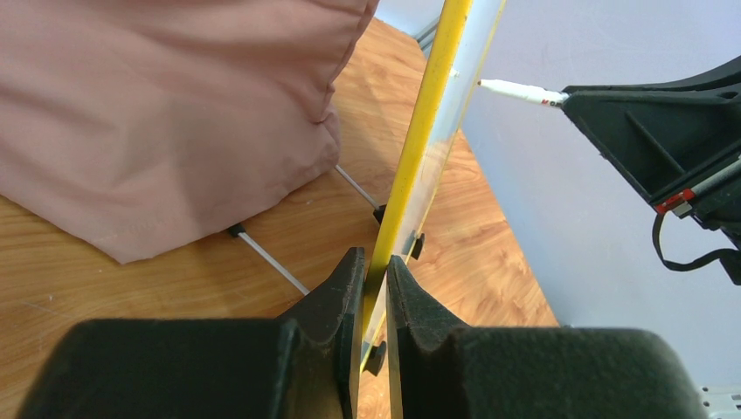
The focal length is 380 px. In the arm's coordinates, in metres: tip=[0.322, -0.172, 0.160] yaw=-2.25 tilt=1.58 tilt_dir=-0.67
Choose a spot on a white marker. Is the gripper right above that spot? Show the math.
White marker: pixel (531, 93)
Spot straight below the gripper: (207, 354)
Error right in the image ≈ 0.063 m
Error up in the image ≈ 0.118 m
Image right, in the arm's axes = (cos(yaw), sin(yaw)) = (cos(-2.25), sin(-2.25)) = (-0.628, -0.778)
Image up, in the arm's axes = (-sin(yaw), cos(yaw)) = (0.778, -0.628)
Move = error right · image right + error up · image up = 0.063 · (-0.628, -0.778) + 0.118 · (0.778, -0.628) = (0.052, -0.123) m
Goal = tip + move = (0.322, -0.172) + (0.052, -0.123) = (0.374, -0.295) m
Length of the move = √(0.052² + (-0.123)²) = 0.134 m
Lined up (within 0.02 m)? 0.134 ≥ 0.02, so no
